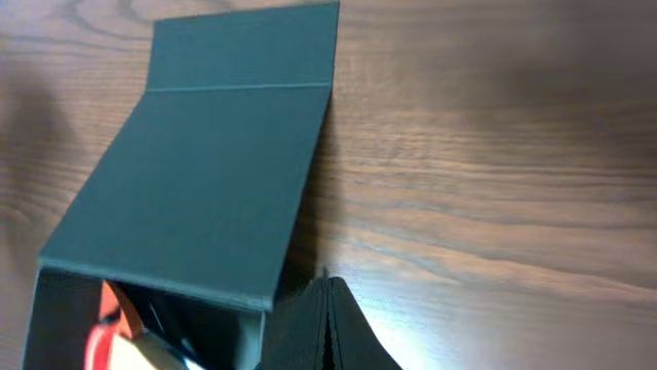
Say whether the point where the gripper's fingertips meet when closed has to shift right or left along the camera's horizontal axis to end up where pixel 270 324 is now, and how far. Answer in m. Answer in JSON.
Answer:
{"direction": "left", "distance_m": 0.034}

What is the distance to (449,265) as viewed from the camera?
0.243 meters

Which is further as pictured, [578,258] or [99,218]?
[99,218]

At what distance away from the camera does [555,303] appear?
0.221 metres

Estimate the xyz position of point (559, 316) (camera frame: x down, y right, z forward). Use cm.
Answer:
(8.8, 15.7, 22.0)

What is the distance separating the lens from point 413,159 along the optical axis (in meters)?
0.257

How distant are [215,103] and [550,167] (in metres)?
0.275

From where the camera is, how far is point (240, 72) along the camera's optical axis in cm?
30.9

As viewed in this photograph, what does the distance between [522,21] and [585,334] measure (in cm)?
22.1

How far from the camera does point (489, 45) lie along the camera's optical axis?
0.249 metres

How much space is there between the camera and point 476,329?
0.234m

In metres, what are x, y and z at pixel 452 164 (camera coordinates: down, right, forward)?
(-0.014, 0.095, 0.249)

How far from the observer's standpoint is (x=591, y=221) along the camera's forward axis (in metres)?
0.220

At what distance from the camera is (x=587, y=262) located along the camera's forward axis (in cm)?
21.8

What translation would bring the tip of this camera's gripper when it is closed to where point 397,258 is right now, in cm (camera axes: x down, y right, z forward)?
(2.2, 5.5, 15.9)

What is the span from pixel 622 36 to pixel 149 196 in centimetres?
36.0

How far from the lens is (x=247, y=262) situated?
0.212 metres

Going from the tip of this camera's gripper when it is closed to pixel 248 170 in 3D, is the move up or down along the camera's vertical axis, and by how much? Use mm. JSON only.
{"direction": "up", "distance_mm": 45}

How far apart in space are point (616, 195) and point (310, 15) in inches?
10.58

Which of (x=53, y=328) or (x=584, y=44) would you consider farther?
(x=53, y=328)

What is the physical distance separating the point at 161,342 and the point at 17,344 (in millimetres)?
228

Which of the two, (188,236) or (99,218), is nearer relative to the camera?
(188,236)

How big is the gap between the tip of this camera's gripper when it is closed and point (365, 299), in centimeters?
17.5

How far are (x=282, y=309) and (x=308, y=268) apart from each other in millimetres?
58

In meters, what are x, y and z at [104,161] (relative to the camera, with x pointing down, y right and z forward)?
(-0.019, -0.198, 0.296)
